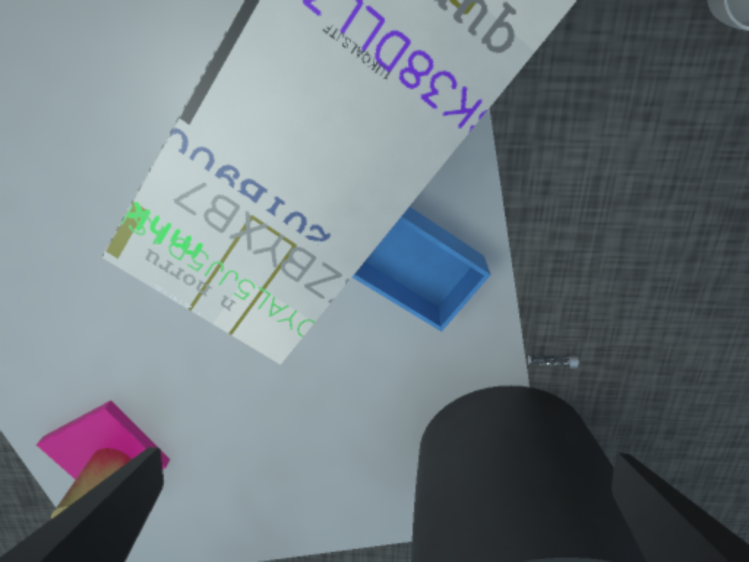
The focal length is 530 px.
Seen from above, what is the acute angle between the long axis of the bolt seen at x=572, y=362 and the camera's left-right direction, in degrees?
0

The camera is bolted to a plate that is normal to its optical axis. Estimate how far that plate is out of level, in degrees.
27

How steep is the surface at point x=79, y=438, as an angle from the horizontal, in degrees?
0

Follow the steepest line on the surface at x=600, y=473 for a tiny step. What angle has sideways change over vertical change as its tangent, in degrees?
5

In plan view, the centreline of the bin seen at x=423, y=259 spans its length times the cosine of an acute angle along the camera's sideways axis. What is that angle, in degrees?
34

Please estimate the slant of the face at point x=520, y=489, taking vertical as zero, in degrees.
3

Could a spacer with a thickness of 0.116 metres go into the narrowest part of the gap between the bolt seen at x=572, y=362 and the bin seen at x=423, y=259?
no

